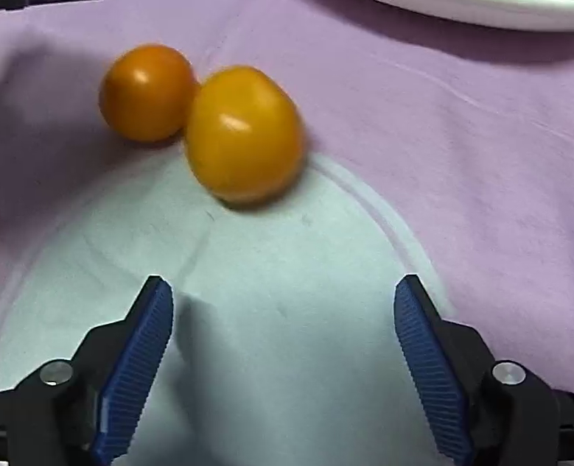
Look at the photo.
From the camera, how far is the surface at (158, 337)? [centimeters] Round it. 11 centimeters.
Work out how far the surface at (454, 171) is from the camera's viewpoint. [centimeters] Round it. 14 centimeters.
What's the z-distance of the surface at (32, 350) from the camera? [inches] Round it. 5 inches.
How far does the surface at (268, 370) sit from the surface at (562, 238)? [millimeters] 98 millimeters.
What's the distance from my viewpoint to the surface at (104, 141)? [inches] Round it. 7 inches.
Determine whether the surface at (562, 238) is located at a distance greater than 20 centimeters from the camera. No.
